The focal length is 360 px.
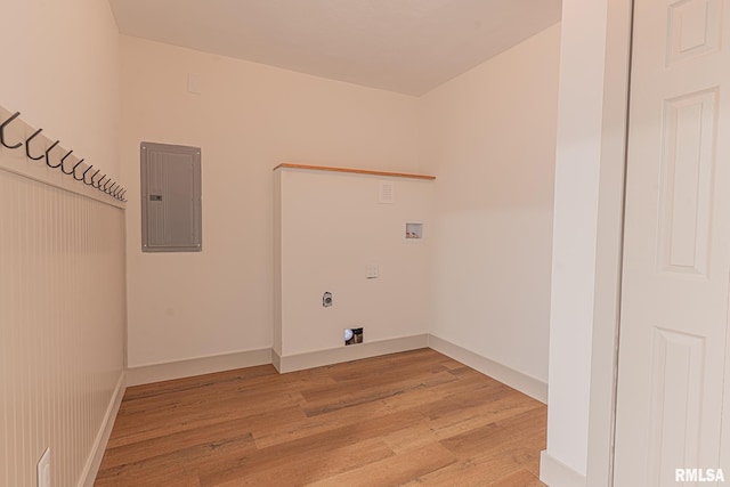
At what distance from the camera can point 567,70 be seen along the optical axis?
1597mm

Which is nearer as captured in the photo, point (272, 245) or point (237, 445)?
point (237, 445)

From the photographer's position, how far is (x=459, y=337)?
130 inches

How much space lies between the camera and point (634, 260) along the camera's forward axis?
1.38 meters

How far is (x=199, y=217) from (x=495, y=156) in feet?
8.18

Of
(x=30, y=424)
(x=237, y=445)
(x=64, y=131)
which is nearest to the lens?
(x=30, y=424)

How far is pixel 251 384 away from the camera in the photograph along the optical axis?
2760 mm

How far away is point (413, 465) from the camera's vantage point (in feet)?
5.93

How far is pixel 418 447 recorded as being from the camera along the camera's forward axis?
6.44ft

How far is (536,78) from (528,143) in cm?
47

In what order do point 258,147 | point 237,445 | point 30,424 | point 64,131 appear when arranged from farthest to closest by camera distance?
point 258,147, point 237,445, point 64,131, point 30,424

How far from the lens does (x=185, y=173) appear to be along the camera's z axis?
9.43 ft

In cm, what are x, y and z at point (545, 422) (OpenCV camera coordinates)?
(114, 112, 223)

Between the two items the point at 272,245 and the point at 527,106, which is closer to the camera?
the point at 527,106

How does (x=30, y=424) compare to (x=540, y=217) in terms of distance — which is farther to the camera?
(x=540, y=217)

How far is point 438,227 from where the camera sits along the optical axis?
355 cm

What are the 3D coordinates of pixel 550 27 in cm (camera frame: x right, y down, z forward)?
(130, -152, 250)

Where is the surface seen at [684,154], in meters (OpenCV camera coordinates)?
(1.12, -0.31, 1.24)

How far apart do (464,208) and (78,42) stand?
2.81 metres

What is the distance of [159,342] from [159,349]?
0.18 ft

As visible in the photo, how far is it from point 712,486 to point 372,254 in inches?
99.1

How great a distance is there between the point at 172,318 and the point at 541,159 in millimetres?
3091

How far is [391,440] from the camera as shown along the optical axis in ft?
6.66
